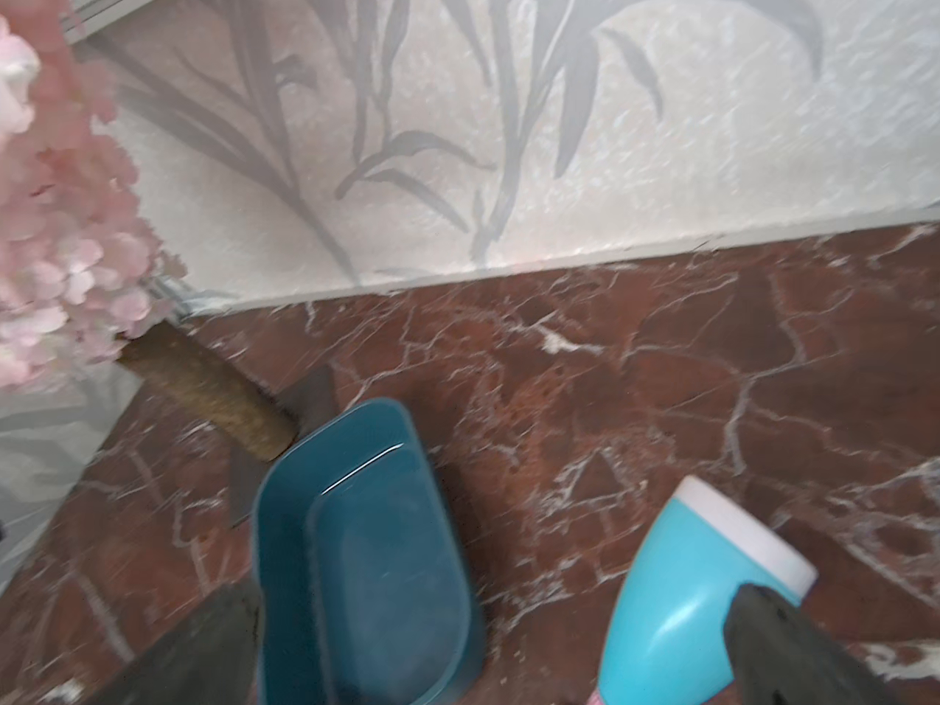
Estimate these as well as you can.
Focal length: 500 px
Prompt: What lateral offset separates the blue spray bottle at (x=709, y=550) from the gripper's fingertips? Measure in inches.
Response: right by 4.8

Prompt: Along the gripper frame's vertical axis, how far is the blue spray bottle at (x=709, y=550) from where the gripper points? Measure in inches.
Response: down by 5.6

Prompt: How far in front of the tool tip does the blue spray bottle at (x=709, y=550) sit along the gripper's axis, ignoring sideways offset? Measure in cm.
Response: 13.4

